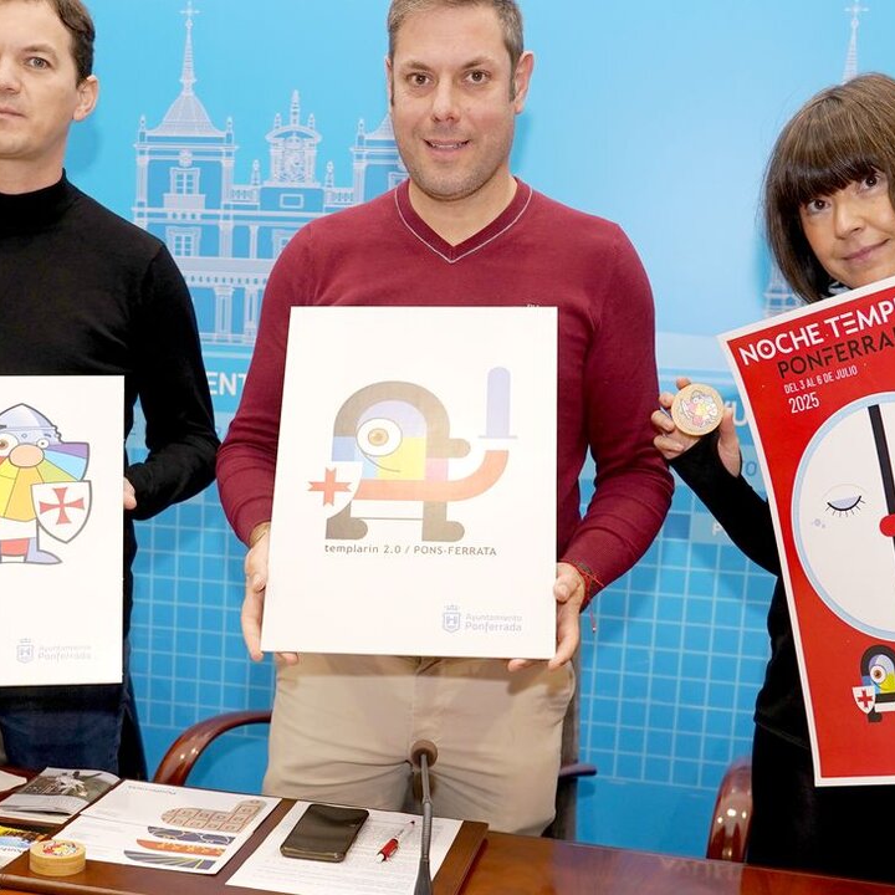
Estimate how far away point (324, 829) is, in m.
1.385
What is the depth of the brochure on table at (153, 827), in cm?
140.8
